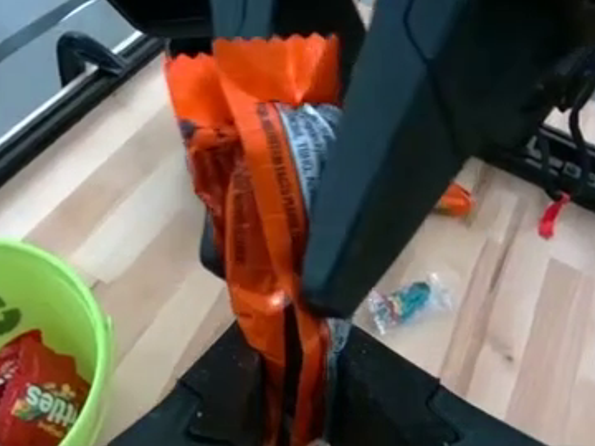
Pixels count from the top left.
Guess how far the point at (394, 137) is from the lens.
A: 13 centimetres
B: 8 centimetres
B
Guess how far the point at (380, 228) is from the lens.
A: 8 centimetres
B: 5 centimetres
A
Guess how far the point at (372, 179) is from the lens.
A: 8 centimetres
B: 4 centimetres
A
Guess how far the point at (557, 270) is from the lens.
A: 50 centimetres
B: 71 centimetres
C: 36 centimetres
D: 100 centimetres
A
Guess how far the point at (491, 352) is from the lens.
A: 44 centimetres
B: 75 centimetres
A
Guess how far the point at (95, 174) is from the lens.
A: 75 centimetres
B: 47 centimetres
B
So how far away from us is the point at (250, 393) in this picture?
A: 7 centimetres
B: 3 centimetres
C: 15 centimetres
A
